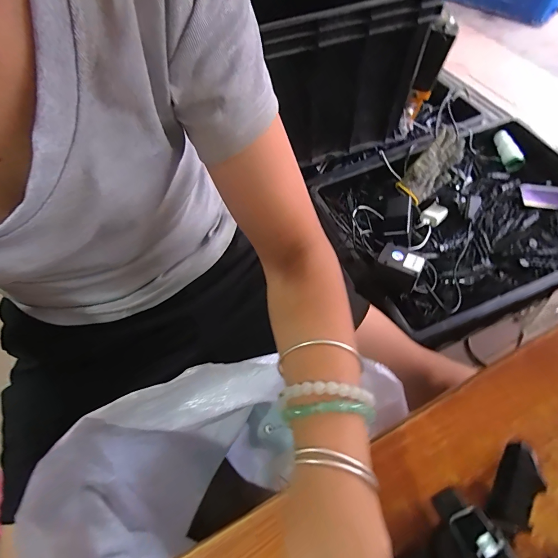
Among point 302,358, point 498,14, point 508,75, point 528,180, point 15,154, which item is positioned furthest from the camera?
point 498,14

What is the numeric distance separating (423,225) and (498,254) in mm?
164

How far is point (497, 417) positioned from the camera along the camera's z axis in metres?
0.25

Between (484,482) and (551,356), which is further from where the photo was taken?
(551,356)

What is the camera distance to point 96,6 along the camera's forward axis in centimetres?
15.3

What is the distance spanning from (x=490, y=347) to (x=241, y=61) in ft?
3.14

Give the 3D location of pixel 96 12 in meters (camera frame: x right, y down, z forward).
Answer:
(-0.086, -0.126, 0.154)

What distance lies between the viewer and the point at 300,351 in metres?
0.23

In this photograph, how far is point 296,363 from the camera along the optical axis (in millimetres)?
226

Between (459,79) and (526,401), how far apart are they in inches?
62.97

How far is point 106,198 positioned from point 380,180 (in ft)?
2.40

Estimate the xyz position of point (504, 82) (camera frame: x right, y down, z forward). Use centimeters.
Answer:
(106.5, -93.0, 157.1)

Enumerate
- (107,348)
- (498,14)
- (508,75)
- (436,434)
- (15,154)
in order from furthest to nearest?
(498,14)
(508,75)
(107,348)
(436,434)
(15,154)

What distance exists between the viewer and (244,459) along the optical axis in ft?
1.80

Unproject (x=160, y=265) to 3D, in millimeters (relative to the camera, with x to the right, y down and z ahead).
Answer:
(-115, -14, 320)

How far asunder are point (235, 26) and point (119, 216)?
0.433 feet

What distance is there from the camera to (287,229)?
25.6 centimetres

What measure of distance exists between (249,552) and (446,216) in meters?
0.75

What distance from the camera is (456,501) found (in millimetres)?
224

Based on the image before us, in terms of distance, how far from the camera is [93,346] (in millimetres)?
393

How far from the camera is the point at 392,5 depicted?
554 mm

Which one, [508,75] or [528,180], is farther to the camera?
[508,75]

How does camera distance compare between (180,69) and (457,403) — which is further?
(457,403)
